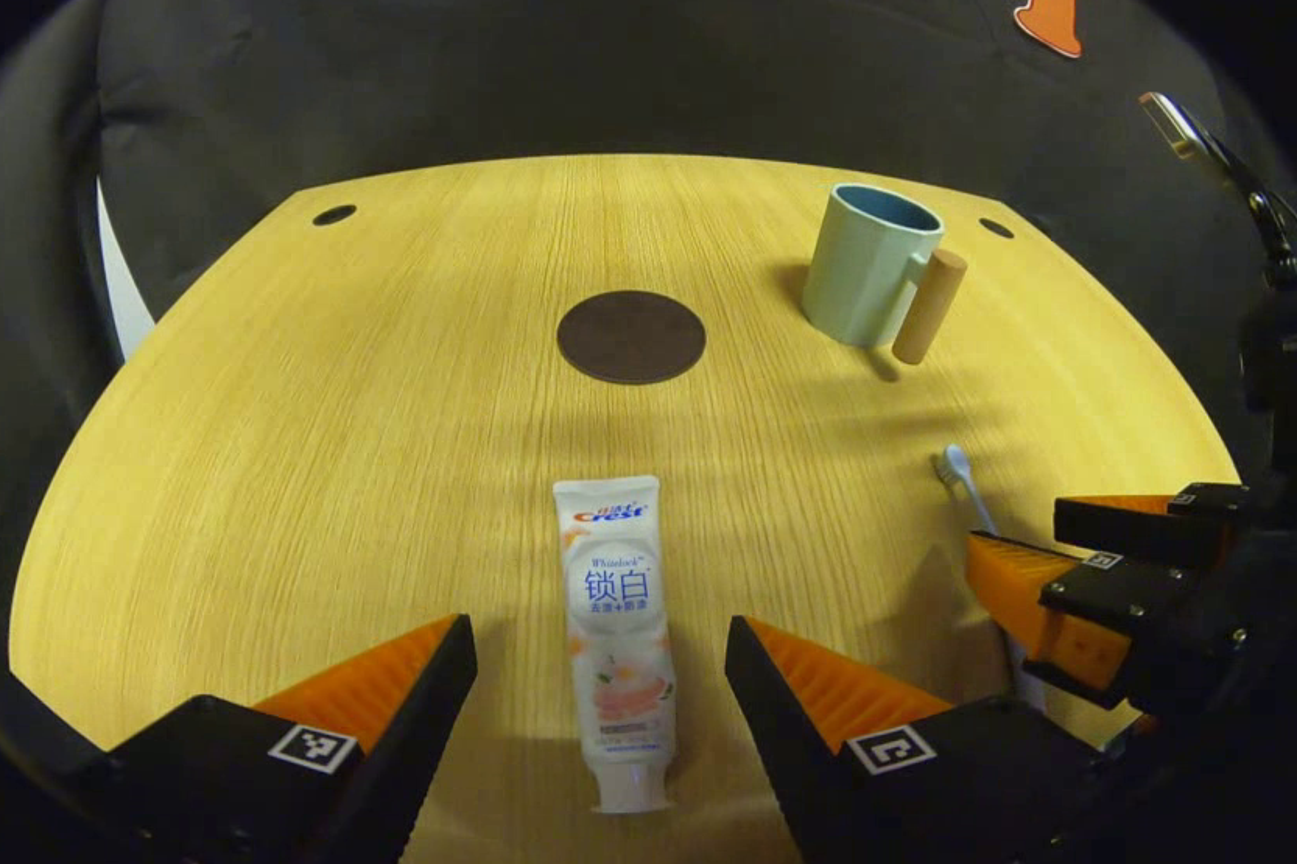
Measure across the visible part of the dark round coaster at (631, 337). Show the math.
Physical span ≈ 9.5 cm
Edge pixels: (556, 337), (706, 337)
Span in the image = 706 - 556 = 150 px
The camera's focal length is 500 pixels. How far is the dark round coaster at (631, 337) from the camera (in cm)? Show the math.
Distance = focal length × physical span / span in the image = 500 × 9.5 / 150 = 31.7 cm
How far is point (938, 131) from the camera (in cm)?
47.2
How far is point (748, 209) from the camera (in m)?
0.443
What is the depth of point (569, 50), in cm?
43.1
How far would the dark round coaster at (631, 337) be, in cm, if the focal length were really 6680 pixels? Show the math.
Distance = focal length × physical span / span in the image = 6680 × 9.5 / 150 = 423.1 cm
